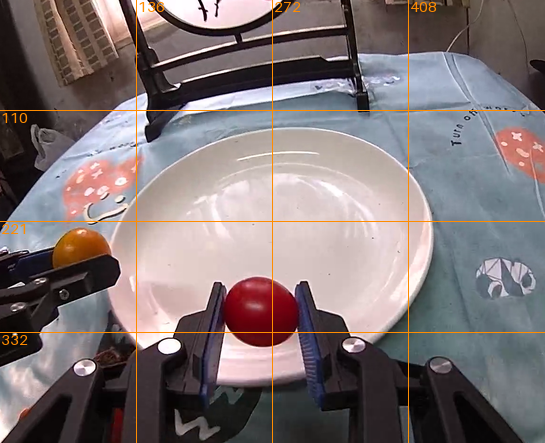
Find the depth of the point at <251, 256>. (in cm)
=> 22.9 centimeters
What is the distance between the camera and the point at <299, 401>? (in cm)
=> 14.8 centimeters
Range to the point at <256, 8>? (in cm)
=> 34.3 centimeters
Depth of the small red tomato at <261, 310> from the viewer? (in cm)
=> 9.9 centimeters
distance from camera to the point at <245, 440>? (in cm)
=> 13.6 centimeters
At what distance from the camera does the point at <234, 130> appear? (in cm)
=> 38.1 centimeters
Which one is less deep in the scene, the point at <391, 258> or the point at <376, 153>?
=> The point at <391, 258>
